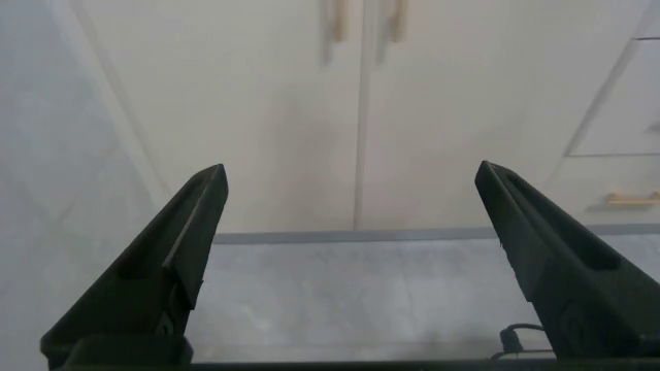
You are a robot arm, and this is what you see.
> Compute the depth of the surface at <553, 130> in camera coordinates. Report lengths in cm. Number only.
62.2
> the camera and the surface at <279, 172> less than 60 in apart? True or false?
True.
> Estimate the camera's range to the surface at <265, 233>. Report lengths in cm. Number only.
78.4
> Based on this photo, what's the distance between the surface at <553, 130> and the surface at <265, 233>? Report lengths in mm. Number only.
621
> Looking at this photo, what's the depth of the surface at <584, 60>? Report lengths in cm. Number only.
53.4
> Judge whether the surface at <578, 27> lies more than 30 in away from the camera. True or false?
False.
